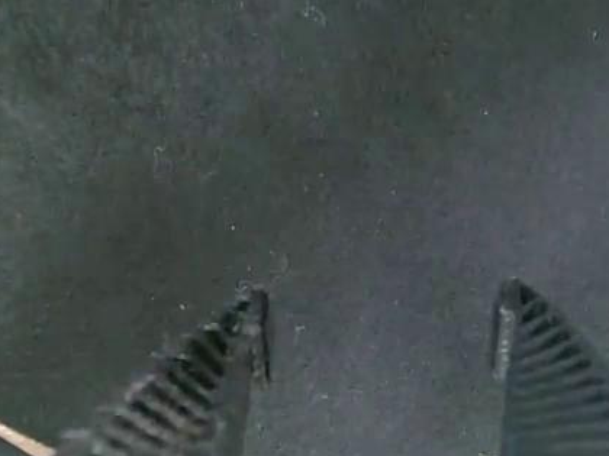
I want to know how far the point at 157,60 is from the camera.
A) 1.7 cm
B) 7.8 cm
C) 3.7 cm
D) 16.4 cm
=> D)
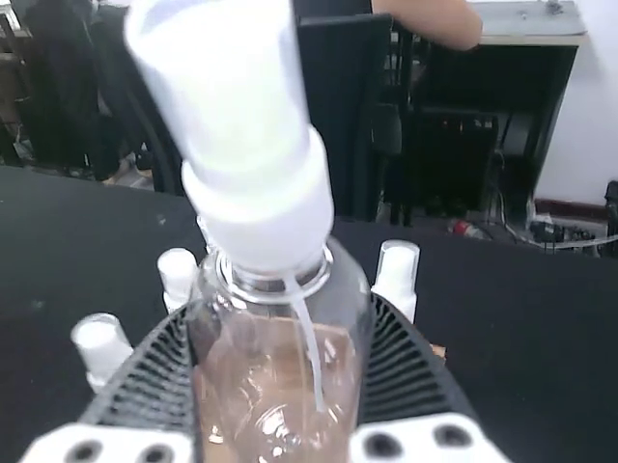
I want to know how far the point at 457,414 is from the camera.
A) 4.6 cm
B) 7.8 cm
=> B)
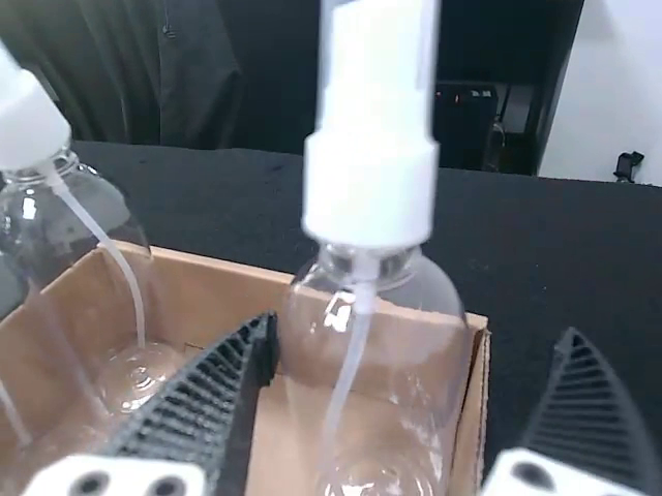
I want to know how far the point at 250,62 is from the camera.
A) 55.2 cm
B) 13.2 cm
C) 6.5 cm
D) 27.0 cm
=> A)
